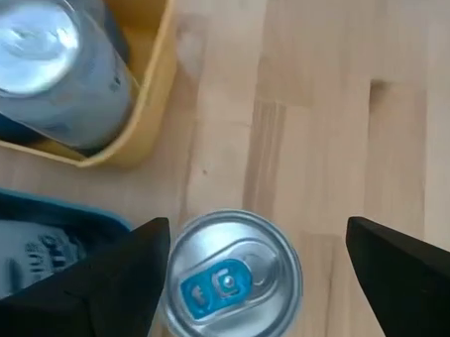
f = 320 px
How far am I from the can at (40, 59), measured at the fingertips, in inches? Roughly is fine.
approximately 5 in

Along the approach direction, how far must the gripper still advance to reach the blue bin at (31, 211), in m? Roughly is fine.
approximately 0.08 m

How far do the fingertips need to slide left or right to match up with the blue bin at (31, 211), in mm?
135 mm left

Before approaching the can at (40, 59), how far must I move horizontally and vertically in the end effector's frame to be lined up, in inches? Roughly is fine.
4 in left, 2 in up

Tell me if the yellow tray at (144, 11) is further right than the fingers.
no

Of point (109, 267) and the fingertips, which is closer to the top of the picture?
the fingertips

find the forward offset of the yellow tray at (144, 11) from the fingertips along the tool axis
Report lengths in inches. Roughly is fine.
approximately 7 in

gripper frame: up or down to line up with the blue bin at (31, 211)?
down

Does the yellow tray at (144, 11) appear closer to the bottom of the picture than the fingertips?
no

